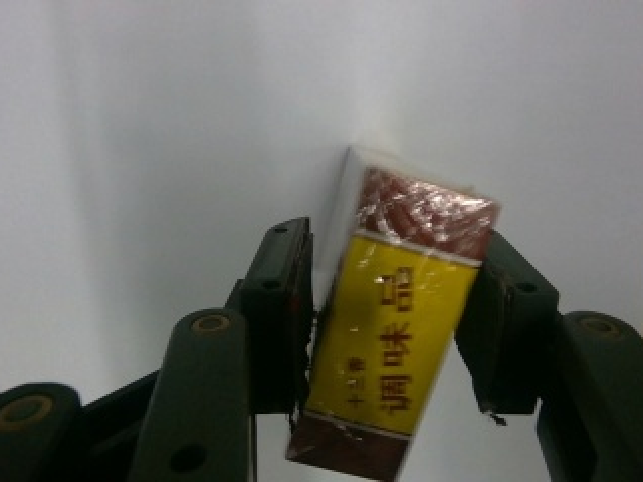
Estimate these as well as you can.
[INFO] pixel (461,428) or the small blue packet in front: small blue packet not visible
